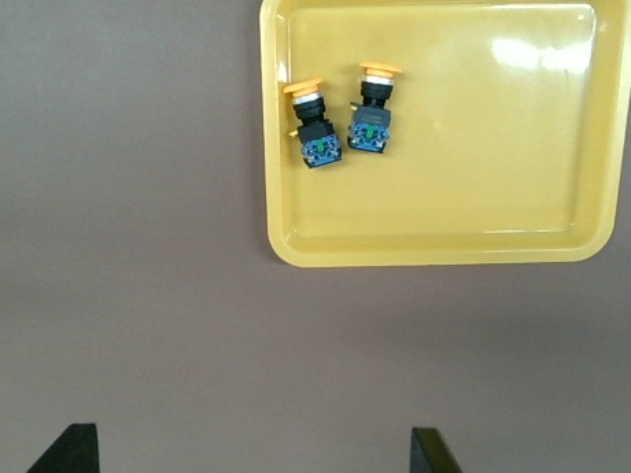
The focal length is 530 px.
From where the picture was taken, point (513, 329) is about 56.7 cm away.
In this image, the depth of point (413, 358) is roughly 57.1 cm.
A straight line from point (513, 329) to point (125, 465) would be 45.8 cm long.
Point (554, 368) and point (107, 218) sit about 49.8 cm from each other.
